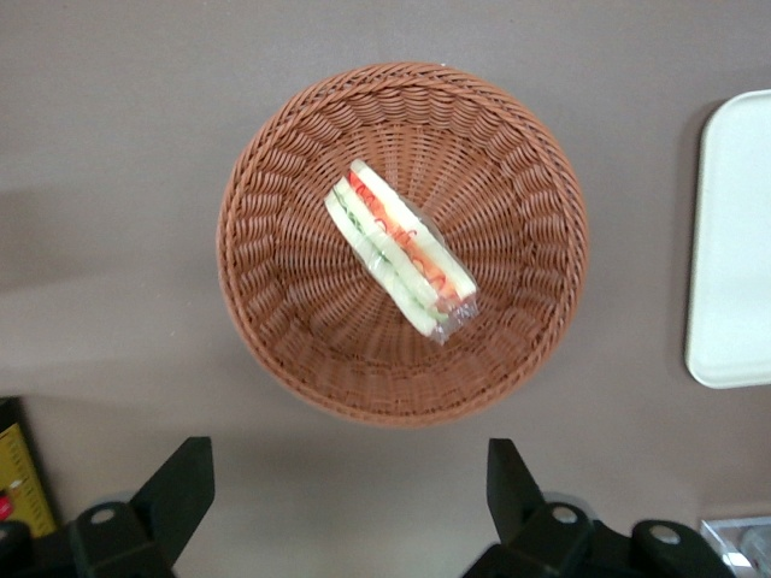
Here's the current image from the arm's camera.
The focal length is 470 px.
Let me know whether the reddish-brown woven basket at [453, 143] exceeds 0.2 m in width.
Yes.

Depth to the reddish-brown woven basket at [453, 143], please. Measure in metres. Tell me briefly.
0.383 m.

